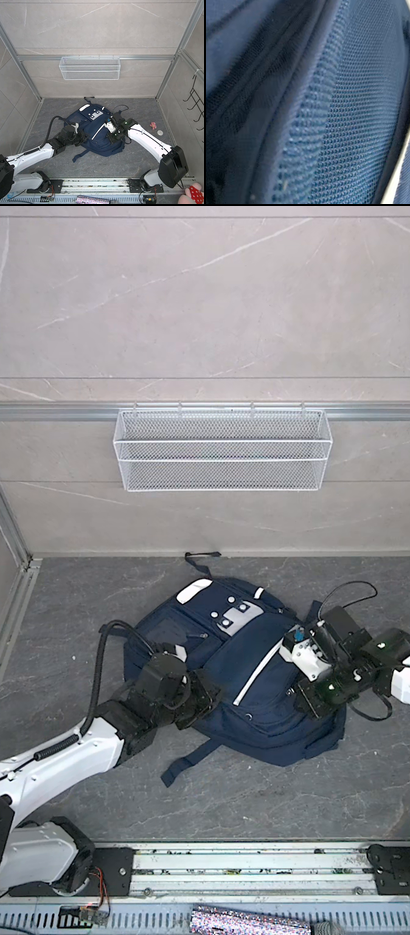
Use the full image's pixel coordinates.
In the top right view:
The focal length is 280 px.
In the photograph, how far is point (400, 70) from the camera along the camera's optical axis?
0.643 ft

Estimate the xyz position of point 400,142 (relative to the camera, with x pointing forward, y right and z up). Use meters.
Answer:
(0.180, 0.055, -0.024)

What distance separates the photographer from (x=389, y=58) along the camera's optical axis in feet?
0.59

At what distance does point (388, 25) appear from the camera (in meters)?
0.18

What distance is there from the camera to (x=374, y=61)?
0.17m

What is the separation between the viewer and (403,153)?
0.18 metres

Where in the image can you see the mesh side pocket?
[340,98]

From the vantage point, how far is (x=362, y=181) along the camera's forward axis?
0.477ft

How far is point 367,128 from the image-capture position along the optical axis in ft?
0.50

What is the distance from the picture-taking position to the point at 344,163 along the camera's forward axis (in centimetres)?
13.4
